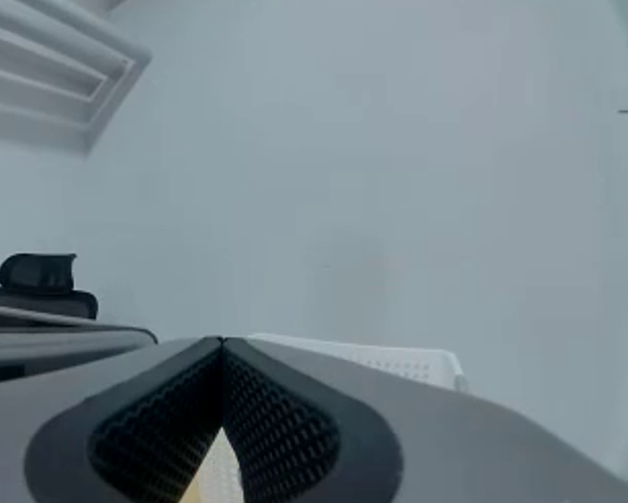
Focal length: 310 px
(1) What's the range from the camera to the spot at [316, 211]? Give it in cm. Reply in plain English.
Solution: Along the camera's viewing axis, the spot at [316, 211] is 104.6cm out.
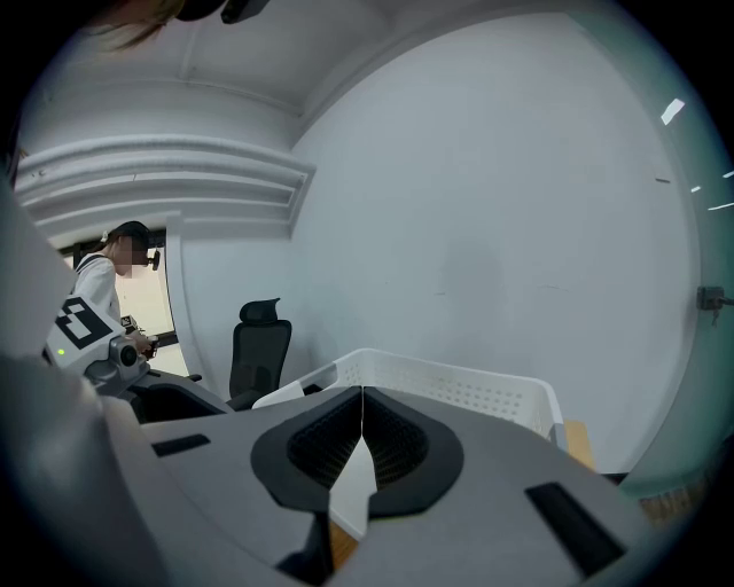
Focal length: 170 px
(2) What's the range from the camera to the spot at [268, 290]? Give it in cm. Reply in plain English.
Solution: Along the camera's viewing axis, the spot at [268, 290] is 143.6cm out.
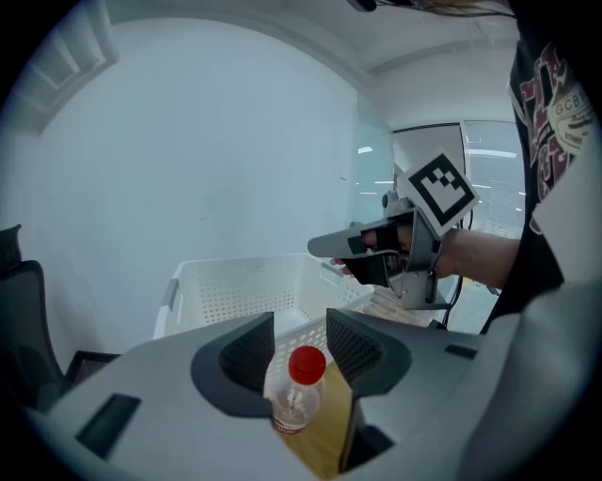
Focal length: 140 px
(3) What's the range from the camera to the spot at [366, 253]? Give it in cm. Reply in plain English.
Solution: Along the camera's viewing axis, the spot at [366, 253] is 15.5cm out.
